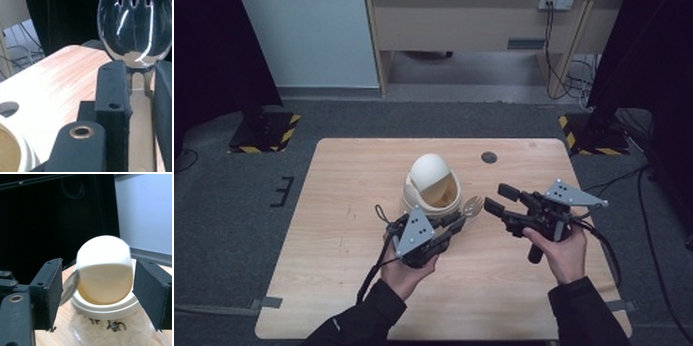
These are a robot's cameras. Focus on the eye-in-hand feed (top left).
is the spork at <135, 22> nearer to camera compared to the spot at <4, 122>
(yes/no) Yes
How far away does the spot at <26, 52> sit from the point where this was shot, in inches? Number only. 75.3
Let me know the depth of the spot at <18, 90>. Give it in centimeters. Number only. 54.2
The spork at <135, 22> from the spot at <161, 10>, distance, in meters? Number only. 0.016
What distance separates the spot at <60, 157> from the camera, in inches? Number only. 2.6
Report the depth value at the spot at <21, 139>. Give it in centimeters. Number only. 20.0
